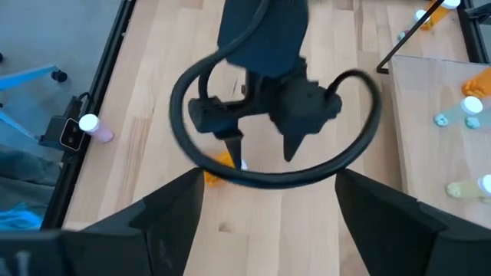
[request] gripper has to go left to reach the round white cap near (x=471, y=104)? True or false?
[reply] false
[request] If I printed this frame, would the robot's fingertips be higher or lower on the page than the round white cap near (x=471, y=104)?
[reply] Lower.
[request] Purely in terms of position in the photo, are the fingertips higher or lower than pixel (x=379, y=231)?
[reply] Higher.
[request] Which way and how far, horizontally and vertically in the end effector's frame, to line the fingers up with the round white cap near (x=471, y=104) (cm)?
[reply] 31.7 centimetres to the right, 2.8 centimetres down.
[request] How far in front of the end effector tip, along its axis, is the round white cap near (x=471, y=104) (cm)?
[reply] Approximately 25.0 centimetres.
